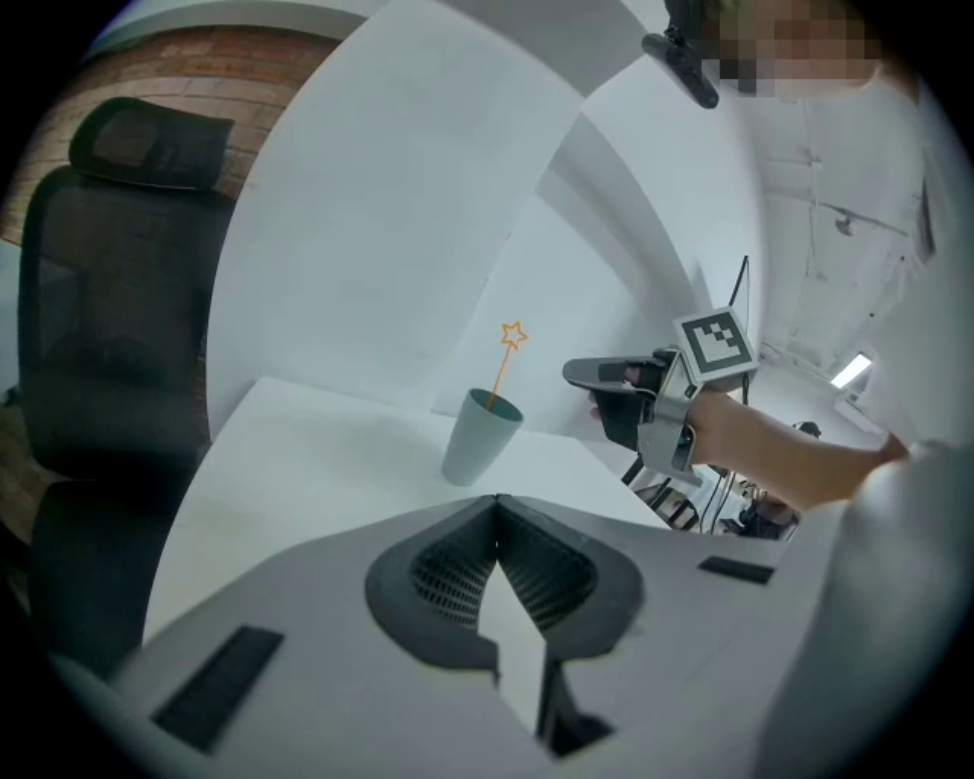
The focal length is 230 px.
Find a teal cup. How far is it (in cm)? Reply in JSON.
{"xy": [481, 435], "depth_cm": 25.9}
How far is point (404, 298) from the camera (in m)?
0.33
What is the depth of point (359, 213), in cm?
24.7
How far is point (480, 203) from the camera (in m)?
0.30
